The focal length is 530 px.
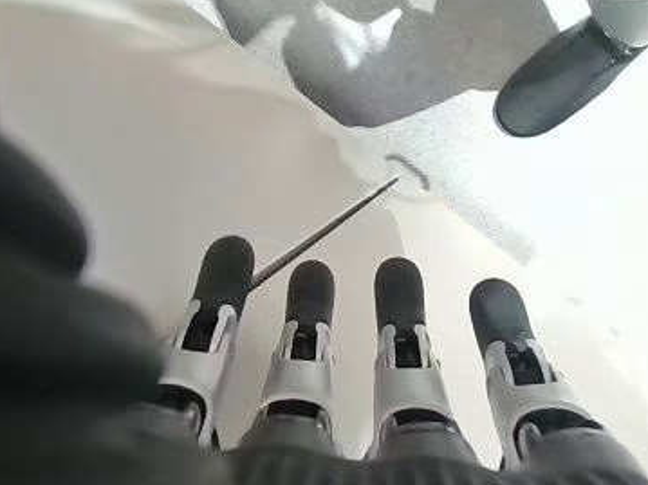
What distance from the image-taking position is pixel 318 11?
525 mm

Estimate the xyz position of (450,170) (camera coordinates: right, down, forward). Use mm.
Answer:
(127, -71, 552)

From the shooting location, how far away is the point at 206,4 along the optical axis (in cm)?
54.6

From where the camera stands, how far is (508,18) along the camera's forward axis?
0.490 meters

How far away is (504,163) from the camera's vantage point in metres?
0.540

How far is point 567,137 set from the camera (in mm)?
532

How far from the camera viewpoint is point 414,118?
550 mm

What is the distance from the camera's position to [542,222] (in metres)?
0.543

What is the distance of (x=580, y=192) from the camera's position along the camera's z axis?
20.97 inches

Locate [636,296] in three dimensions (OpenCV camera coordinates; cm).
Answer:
(30.5, 5.4, 52.8)

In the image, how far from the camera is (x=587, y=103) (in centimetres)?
51.1
